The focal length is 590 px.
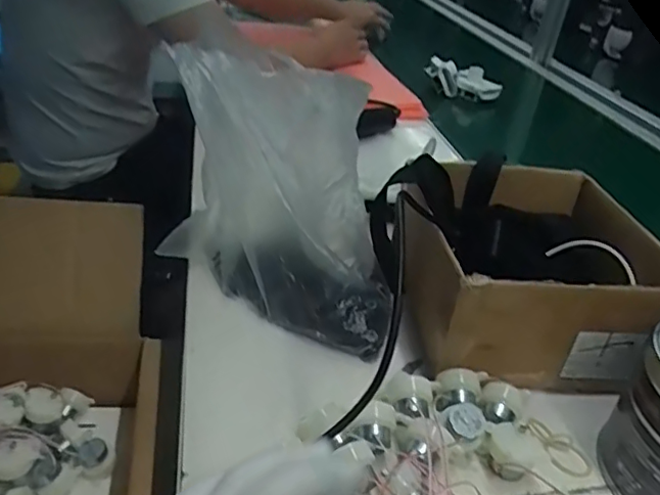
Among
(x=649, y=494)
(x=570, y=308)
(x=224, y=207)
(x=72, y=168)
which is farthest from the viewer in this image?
(x=72, y=168)

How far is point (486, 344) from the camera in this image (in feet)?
1.416

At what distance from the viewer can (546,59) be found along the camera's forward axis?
1460 mm

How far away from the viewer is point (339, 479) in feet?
0.927

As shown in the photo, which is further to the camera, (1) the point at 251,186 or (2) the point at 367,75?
(2) the point at 367,75

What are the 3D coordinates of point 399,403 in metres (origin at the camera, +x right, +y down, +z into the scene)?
(0.049, 0.109, 0.410)

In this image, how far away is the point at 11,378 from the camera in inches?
21.76

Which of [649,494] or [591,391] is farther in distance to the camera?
[591,391]

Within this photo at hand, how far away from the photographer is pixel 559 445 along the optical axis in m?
0.418

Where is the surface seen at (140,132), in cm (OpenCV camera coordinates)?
(-33.9, -20.5, 104.7)

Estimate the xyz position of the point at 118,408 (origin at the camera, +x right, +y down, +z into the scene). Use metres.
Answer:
(-0.221, 0.168, 0.610)

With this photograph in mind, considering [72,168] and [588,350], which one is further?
[72,168]

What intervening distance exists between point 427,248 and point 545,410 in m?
0.169

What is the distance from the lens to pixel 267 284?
49.7cm

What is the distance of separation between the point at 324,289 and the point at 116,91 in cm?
68.0

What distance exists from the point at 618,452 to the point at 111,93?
0.878m

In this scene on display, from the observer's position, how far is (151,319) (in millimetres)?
586

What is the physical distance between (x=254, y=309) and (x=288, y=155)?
0.440ft

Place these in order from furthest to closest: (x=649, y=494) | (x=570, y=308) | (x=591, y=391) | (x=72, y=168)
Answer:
(x=72, y=168) > (x=591, y=391) > (x=570, y=308) > (x=649, y=494)

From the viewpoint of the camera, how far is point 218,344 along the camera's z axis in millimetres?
476

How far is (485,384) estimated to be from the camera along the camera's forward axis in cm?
43.3

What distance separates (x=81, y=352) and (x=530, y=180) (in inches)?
18.39

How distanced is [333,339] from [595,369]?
0.205 m
